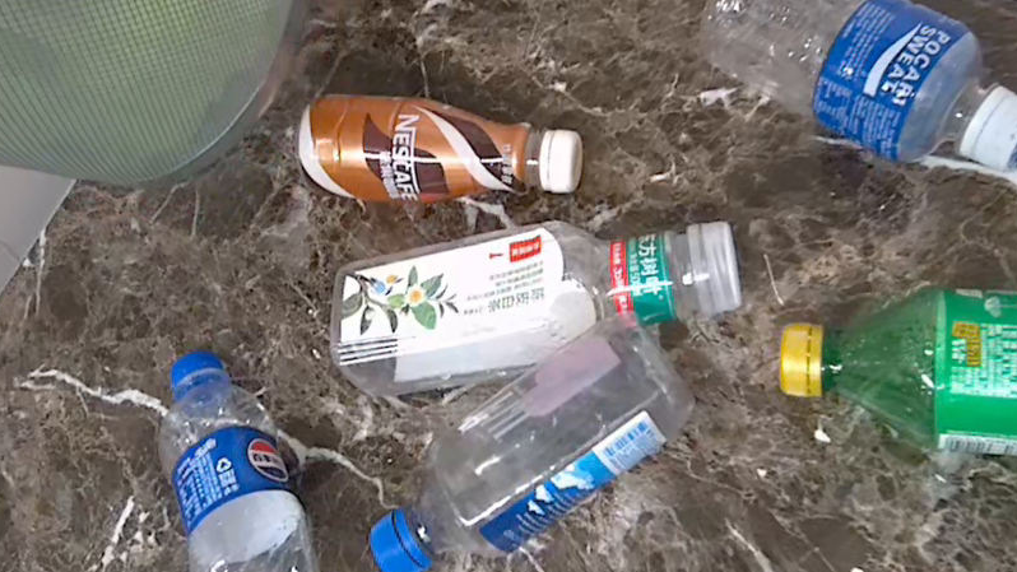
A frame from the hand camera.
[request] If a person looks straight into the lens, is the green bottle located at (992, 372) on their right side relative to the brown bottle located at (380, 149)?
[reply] No
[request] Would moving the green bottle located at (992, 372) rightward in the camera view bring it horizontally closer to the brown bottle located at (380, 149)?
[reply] No
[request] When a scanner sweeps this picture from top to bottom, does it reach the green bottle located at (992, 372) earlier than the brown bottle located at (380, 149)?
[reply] No
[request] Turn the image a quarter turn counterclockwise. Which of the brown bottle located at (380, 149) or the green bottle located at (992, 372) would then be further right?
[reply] The green bottle
